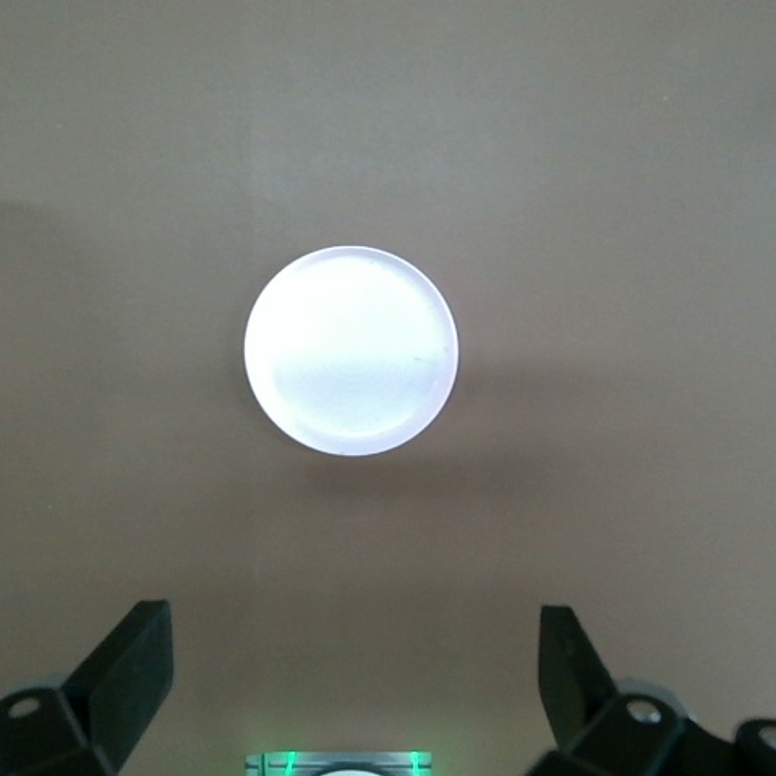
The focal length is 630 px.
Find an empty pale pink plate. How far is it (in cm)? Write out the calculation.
Location: (350, 349)
Edge pixels: (276, 276), (427, 427)
Size in pixels = √((427 - 276)² + (427 - 276)²) = 214 px
True size ≈ 18.6 cm
Depth = focal length × true size / size in pixels = 630 × 18.6 / 214 = 54.8 cm
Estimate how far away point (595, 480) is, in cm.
59.7
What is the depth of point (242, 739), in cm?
65.2
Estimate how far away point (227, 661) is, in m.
0.631
